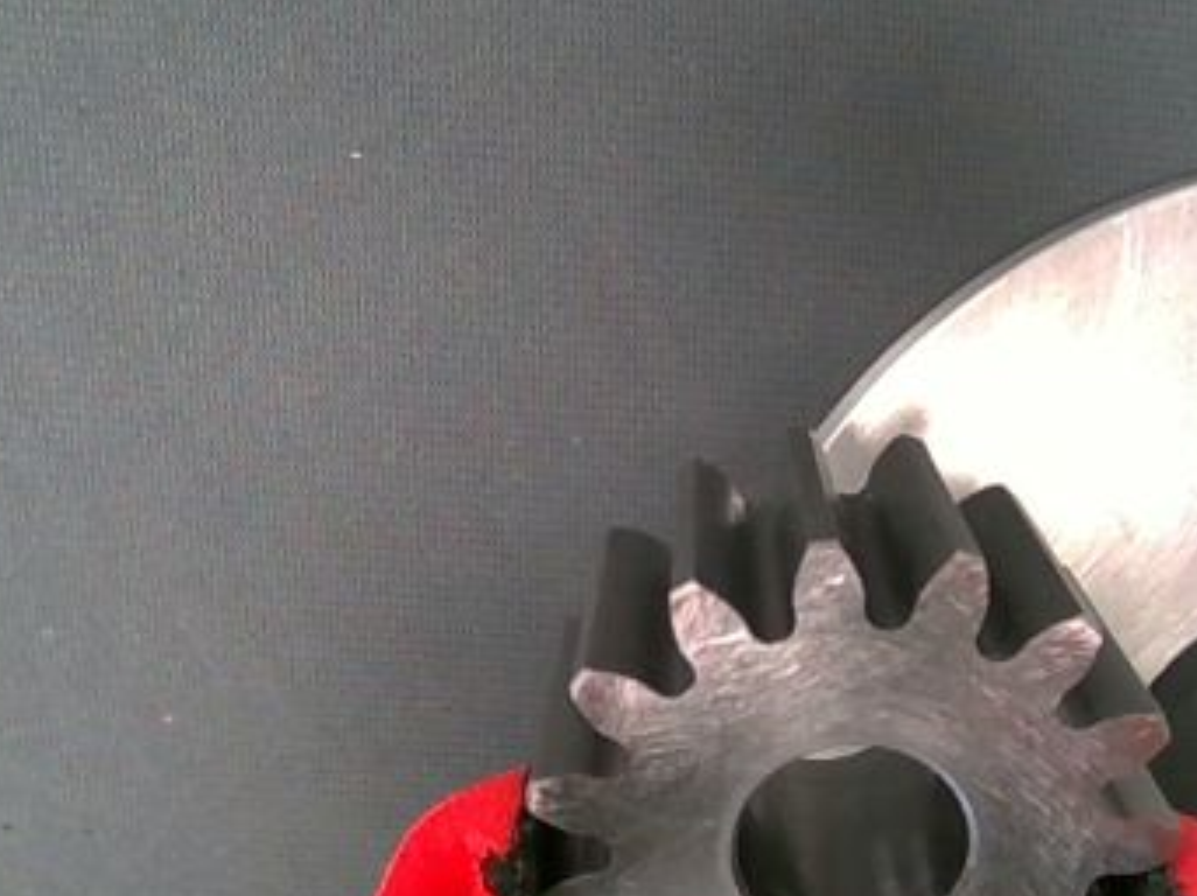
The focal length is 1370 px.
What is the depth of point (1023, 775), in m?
0.09
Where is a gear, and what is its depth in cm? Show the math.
Location: (897, 894)
Endpoints: (571, 682), (1148, 866)
Size in pixels = √((1148 − 571)² + (866 − 682)²) = 606 px
Actual size ≈ 3.9 cm
Depth = focal length × actual size ÷ size in pixels = 1370 × 3.9 ÷ 606 = 8.8 cm
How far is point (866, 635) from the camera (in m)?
0.08
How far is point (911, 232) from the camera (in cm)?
13.0
